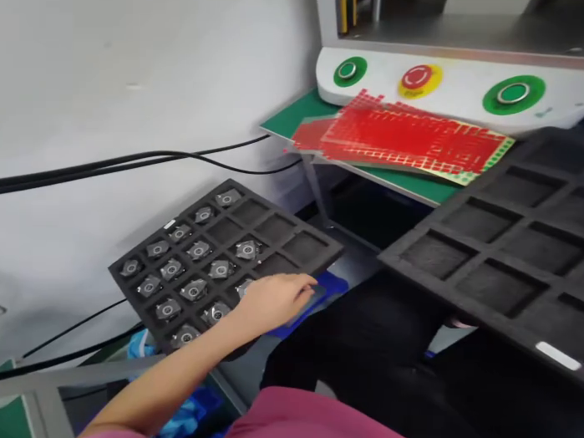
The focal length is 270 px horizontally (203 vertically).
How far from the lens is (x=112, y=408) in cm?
24.2

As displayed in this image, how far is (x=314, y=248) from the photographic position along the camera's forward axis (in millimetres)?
448

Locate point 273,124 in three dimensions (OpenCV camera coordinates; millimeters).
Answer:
(-42, -256, 572)

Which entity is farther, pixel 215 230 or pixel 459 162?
pixel 215 230

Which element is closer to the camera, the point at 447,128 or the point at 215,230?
the point at 447,128

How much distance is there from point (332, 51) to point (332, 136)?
0.206 meters

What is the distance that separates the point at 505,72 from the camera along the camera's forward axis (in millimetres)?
392

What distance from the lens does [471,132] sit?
1.335ft

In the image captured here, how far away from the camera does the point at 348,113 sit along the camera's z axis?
1.604ft

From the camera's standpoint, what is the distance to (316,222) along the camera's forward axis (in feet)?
3.657

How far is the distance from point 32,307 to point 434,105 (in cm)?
99.9

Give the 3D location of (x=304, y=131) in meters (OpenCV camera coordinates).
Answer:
(0.020, -0.212, 0.519)

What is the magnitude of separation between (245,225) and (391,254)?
0.264 m

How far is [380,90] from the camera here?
0.470m

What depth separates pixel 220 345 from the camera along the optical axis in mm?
280

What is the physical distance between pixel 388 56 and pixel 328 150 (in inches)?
7.89

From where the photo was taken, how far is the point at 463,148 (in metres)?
0.400

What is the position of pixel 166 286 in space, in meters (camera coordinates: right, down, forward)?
(-0.229, 0.164, 0.452)

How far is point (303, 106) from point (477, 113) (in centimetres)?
30.1

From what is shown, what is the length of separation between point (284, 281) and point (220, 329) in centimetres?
10.6
